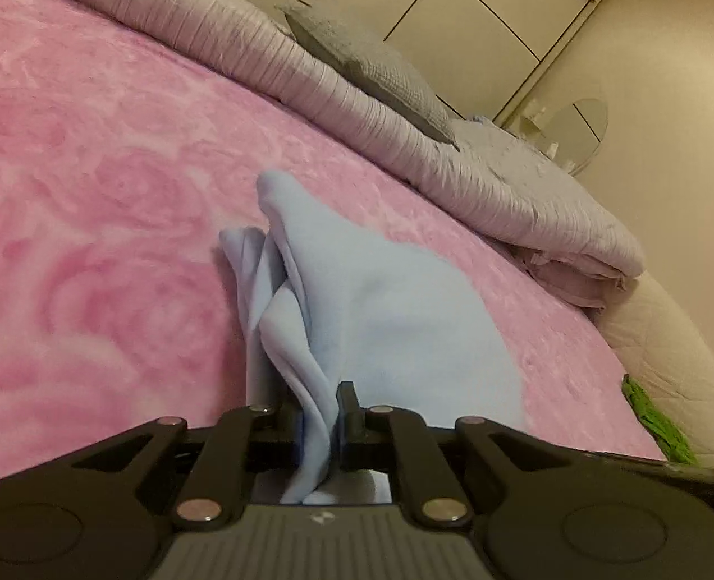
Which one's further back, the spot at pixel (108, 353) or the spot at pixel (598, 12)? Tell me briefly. It would be the spot at pixel (598, 12).
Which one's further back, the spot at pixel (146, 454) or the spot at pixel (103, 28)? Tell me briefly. It would be the spot at pixel (103, 28).
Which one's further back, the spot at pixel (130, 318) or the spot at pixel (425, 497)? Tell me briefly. It would be the spot at pixel (130, 318).
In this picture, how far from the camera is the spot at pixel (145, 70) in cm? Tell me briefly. About 41.0 cm.
